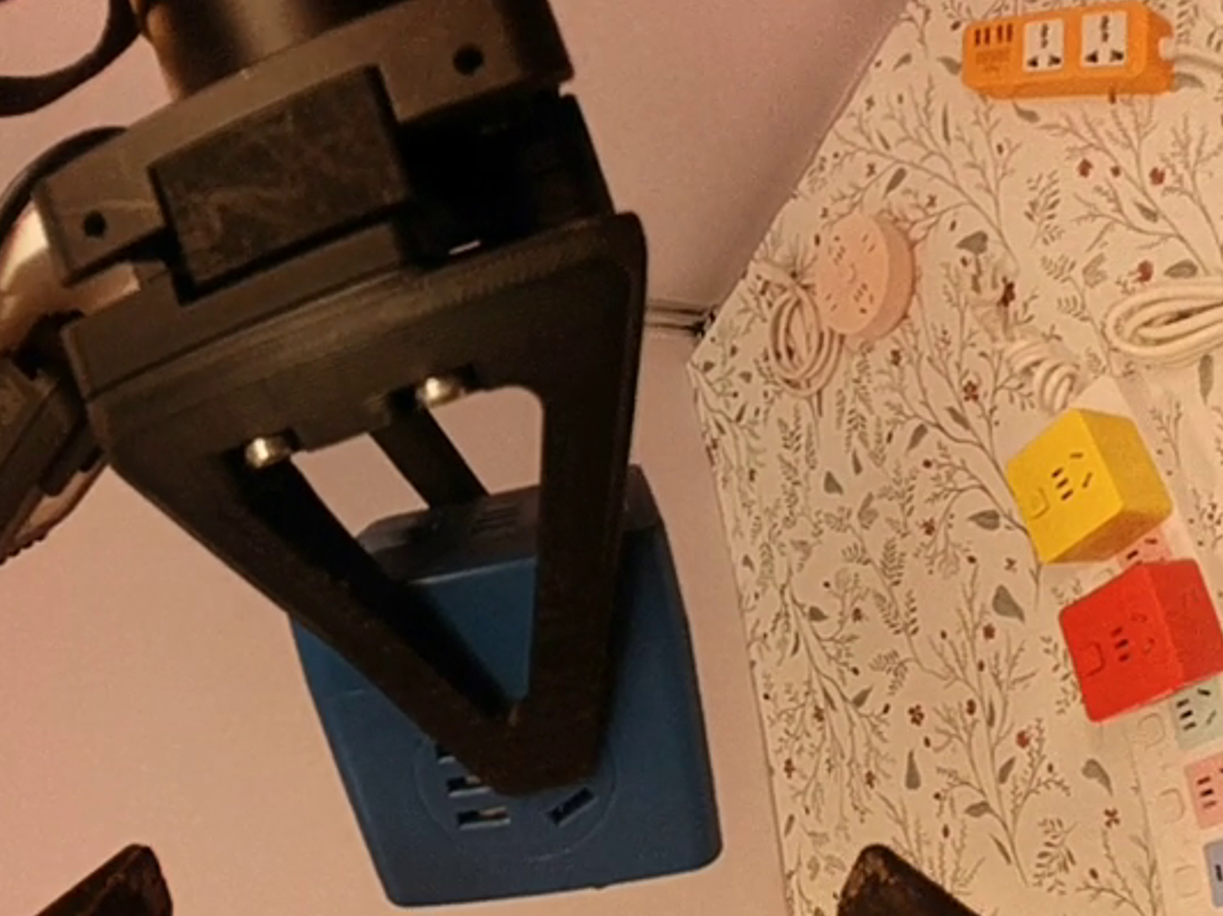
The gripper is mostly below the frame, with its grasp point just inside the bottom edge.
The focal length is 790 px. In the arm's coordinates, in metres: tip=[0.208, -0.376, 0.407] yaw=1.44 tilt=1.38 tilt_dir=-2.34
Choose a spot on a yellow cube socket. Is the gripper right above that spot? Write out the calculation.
Yellow cube socket: pixel (1088, 485)
Spot straight below the gripper: right of the image
Error right in the image ~ -0.127 m
Error up in the image ~ 0.098 m
Image right, in the arm's axes = (cos(yaw), sin(yaw)) = (cos(1.44), sin(1.44)) = (0.130, 0.991)
Image up, in the arm's axes = (-sin(yaw), cos(yaw)) = (-0.991, 0.130)
Move = error right * image right + error up * image up = -0.127 * (0.130, 0.991) + 0.098 * (-0.991, 0.130) = (-0.114, -0.113) m
New position = tip + move = (0.208, -0.376) + (-0.114, -0.113) = (0.094, -0.489) m
Distance to move = sqrt((-0.114)**2 + (-0.113)**2) = 0.161 m
Lined up (within 0.02 m)? 0.161 >= 0.02, so no
